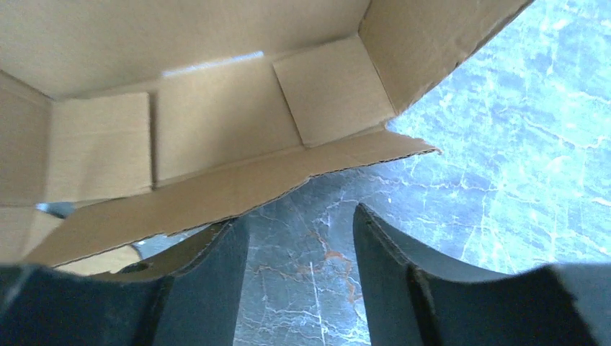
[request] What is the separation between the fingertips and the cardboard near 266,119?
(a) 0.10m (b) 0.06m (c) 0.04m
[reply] (b)
